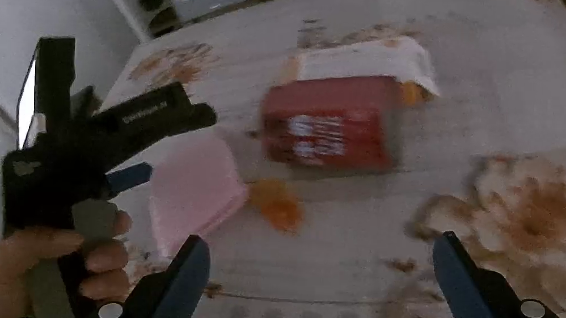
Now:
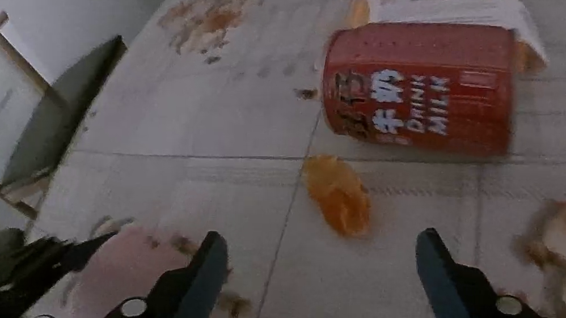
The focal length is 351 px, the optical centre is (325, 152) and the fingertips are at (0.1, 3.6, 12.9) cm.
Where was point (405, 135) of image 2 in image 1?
[319, 157]
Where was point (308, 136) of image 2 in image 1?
[256, 166]
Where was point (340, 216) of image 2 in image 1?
[280, 219]
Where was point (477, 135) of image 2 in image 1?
[363, 153]
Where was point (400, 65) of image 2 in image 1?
[309, 111]
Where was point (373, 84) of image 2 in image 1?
[293, 124]
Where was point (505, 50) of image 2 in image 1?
[383, 93]
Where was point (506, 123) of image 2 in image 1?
[391, 144]
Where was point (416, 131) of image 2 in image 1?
[325, 154]
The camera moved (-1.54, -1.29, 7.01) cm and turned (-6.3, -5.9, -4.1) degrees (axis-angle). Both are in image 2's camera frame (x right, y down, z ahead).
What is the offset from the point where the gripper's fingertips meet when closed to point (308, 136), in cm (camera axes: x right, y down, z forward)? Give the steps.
Same point in image 1: (256, 166)
Lens distortion: small
With the camera's turn undone = (256, 166) rotated by (6.3, 5.9, 4.1) degrees = (293, 124)
Parallax in x = 293 - 308 = -15 px
Pixels from centre = 293 - 325 = -32 px
Depth = (focal length * move right - pixels from centre * move ahead) / parallax = (351 * (-1.54) - (-32) * 7.01) / (-15) = (-540.54 - (-224.32)) / (-15) = -316.22 / (-15) = 21.1 cm
Right of the camera = (x - centre x) * depth / focal length = (308 - 325) * 21.1 / 351 = -1.0 cm
Down from the camera = (y - centre y) * depth / focal length = (136 - 152) * 21.1 / 351 = -1.0 cm
From the fingertips = (right, down, depth) - fingertips = (-1.0, -1.0, 21.1) - (0.1, 3.6, 12.9) = (-1.1, -4.6, 8.2) cm
Between the fingers? no
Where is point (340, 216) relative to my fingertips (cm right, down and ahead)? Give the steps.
Same point in image 1: (280, 219)
Lens distortion: small
With the camera's turn undone = (280, 219) rotated by (6.3, 5.9, 4.1) degrees = (314, 177)
Parallax in y = 177 - 216 = -39 px
Pixels from centre = 177 - 152 = 25 px
Depth = (focal length * move down - pixels from centre * move ahead) / parallax = (351 * (-1.29) - 25 * 7.01) / (-39) = (-452.79 - 175.25) / (-39) = -628.04 / (-39) = 16.1 cm
Right of the camera = (x - centre x) * depth / focal length = (340 - 325) * 16.1 / 351 = 0.7 cm
Down from the camera = (y - centre y) * depth / focal length = (216 - 152) * 16.1 / 351 = 2.9 cm
From the fingertips = (right, down, depth) - fingertips = (0.7, 2.9, 16.1) - (0.1, 3.6, 12.9) = (0.6, -0.7, 3.2) cm
Between the fingers? no
